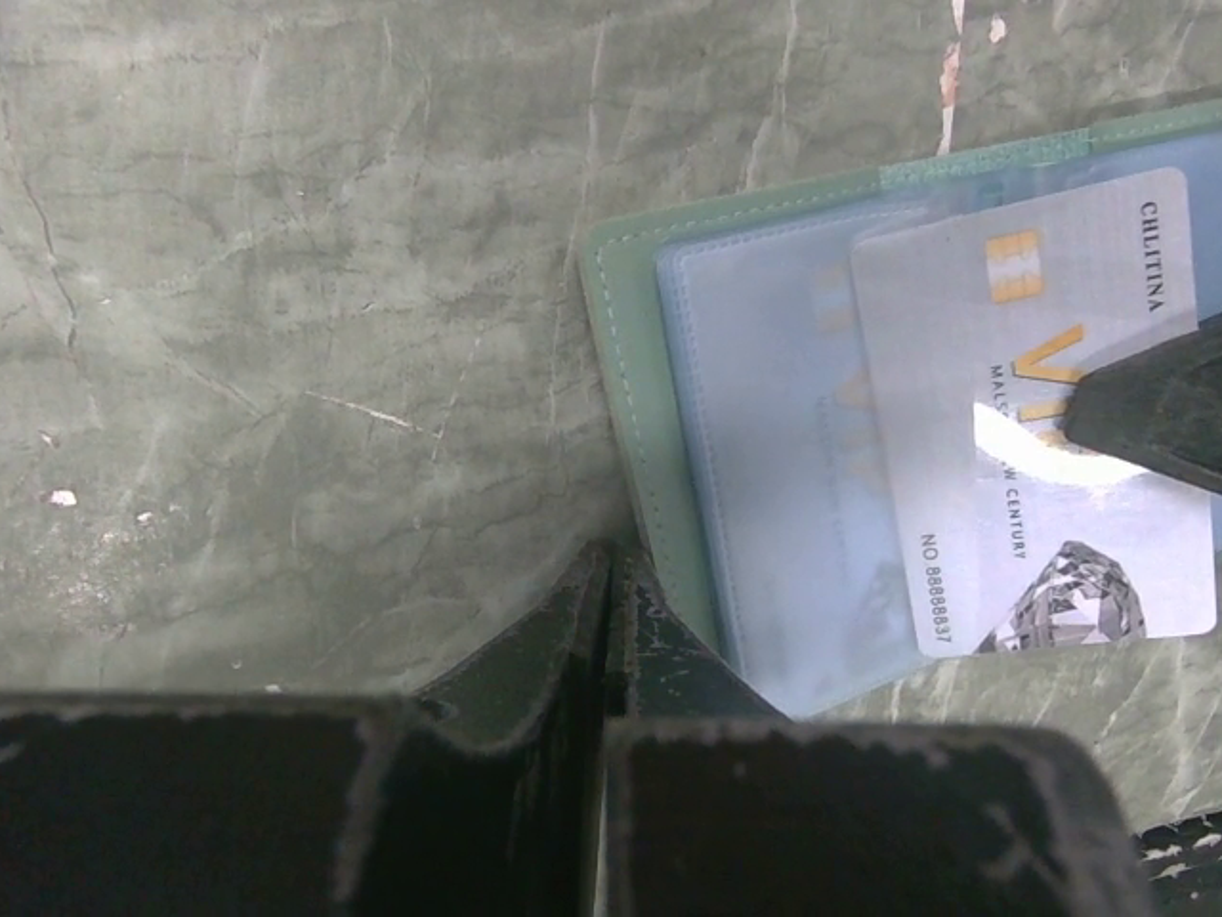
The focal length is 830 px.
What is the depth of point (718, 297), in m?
0.14
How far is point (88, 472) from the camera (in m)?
0.12
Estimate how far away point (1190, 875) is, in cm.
23.8
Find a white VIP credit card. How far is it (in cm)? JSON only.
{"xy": [1012, 295], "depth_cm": 14.4}
